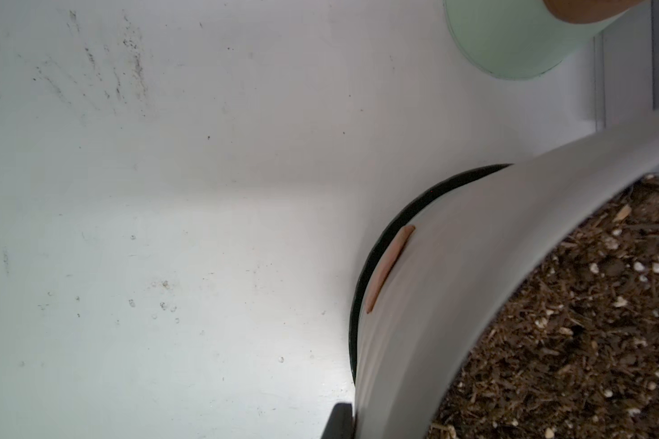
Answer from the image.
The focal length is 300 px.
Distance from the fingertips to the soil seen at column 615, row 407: 141 mm.
